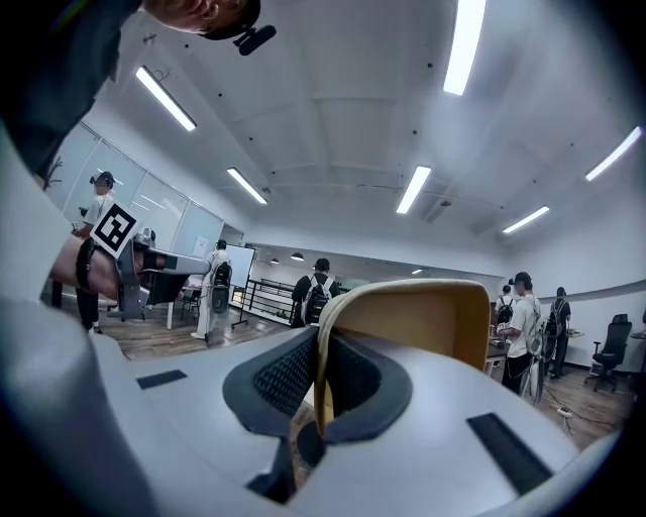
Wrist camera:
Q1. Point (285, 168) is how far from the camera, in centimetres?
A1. Looks like 341.3 centimetres.

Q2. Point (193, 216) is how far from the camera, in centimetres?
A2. Looks like 287.8 centimetres.

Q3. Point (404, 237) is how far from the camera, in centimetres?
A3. Looks like 388.1 centimetres.

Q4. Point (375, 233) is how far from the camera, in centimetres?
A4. Looks like 404.5 centimetres.

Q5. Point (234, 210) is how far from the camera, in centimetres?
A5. Looks like 410.5 centimetres.

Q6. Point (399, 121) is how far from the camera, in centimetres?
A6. Looks like 179.0 centimetres.

